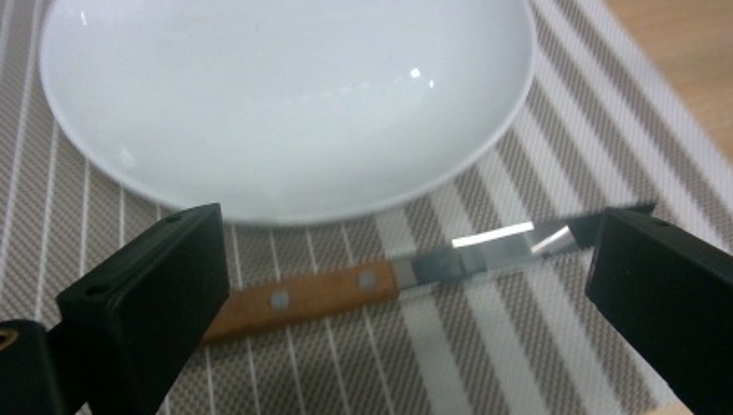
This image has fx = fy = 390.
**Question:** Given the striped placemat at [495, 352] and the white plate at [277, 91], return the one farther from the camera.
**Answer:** The white plate is deeper.

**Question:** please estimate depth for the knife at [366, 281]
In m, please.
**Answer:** It's 0.123 metres away.

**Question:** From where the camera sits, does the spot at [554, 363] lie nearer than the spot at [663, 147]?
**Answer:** yes

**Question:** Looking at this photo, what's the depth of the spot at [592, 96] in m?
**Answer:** Estimated at 0.174 metres.

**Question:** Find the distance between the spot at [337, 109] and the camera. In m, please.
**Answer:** About 0.164 metres from the camera.

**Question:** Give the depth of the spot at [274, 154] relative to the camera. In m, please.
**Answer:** 0.152 metres.

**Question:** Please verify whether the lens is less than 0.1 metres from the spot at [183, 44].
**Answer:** no

